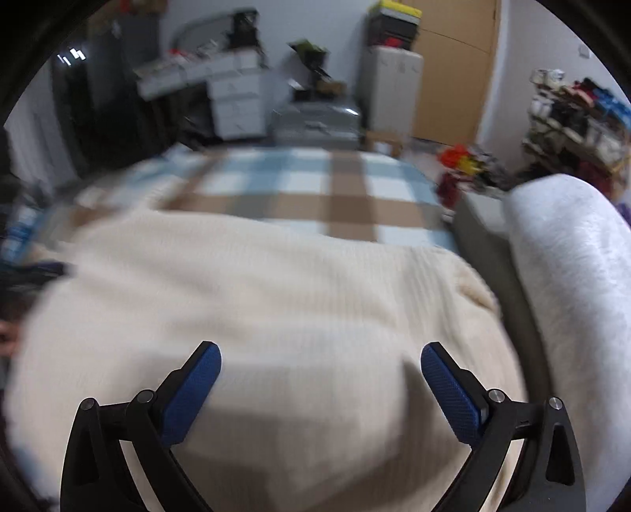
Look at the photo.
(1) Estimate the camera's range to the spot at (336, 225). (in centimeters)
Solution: It's about 23.7 cm away.
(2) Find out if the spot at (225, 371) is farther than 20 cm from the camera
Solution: Nope.
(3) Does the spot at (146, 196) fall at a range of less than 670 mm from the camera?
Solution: Yep.
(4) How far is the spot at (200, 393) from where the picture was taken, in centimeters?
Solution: Looks like 8.0 cm.
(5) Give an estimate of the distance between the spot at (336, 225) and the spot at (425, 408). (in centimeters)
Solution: I get 18.3 cm.
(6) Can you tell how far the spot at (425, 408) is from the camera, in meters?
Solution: The spot at (425, 408) sits about 0.094 m away.
